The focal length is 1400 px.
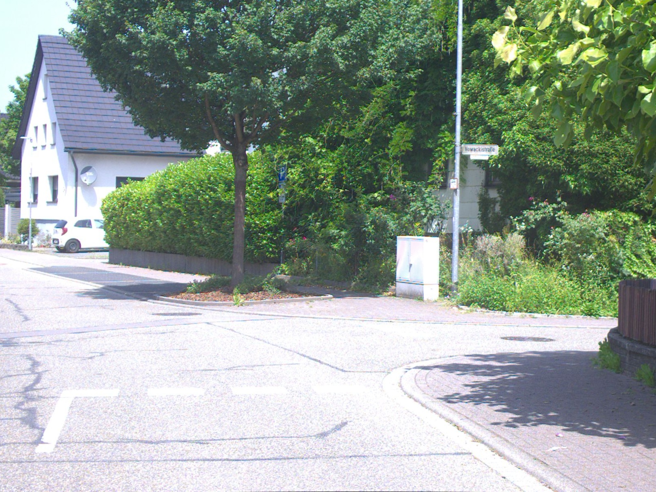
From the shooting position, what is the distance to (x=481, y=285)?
2445 centimetres

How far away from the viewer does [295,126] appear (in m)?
28.1

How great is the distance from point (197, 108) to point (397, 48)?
13.5ft

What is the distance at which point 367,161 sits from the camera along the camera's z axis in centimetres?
3211

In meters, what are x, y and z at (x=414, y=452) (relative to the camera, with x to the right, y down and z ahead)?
(0.58, 1.37, 9.38)

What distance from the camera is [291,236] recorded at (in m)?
33.8

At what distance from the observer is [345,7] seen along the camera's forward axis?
2355cm

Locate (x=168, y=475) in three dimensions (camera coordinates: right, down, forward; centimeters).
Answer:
(-97, 140, 862)

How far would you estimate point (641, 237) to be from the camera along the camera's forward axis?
2458 cm

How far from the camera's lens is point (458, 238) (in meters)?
31.1

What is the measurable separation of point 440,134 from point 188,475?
2297 centimetres

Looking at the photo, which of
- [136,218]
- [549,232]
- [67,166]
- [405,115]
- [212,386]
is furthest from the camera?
[67,166]

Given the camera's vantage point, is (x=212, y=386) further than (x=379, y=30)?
No

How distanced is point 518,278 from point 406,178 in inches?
300

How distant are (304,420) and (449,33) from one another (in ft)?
64.0

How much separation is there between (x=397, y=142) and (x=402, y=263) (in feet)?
15.2

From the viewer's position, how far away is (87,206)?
6207 cm

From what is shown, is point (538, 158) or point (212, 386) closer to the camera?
point (212, 386)

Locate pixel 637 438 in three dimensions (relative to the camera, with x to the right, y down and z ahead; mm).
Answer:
(2119, 1314, 9597)

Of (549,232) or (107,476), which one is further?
(549,232)

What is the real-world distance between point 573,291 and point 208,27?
765 cm

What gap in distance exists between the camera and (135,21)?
24027 millimetres

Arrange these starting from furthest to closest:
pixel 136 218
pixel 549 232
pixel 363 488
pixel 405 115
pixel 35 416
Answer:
pixel 136 218 > pixel 405 115 > pixel 549 232 > pixel 35 416 > pixel 363 488
